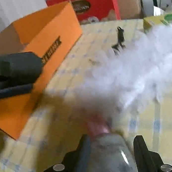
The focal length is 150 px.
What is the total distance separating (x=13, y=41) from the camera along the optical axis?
17.50 inches

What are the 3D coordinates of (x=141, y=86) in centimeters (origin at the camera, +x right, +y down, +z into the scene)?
(6.1, 0.0, 16.1)

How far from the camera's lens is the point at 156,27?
182mm

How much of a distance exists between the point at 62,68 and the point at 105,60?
0.149 m

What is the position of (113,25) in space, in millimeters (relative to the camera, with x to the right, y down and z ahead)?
(66, -156, 362)

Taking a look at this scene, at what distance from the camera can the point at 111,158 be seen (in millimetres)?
126

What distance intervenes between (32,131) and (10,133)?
0.119ft

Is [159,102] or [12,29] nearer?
[159,102]

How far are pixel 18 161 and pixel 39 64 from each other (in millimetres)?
176

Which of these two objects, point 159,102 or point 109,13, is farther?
point 109,13

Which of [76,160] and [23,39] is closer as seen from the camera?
[76,160]

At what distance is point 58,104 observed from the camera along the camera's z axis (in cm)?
23.9

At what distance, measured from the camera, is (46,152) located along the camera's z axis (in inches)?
7.32

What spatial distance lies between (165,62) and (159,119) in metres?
0.072

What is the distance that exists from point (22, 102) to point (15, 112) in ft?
0.065

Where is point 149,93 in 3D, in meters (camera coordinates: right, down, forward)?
(0.076, 0.009, 0.171)

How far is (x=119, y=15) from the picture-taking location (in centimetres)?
69.2

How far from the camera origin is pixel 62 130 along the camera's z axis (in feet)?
0.667

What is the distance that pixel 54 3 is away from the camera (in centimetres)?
65.8

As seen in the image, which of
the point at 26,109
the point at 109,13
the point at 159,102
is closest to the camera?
the point at 159,102

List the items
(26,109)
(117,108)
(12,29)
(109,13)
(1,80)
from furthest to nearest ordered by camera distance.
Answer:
(109,13), (12,29), (26,109), (117,108), (1,80)

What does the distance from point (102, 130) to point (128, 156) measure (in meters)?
0.045

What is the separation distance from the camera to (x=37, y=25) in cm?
40.4
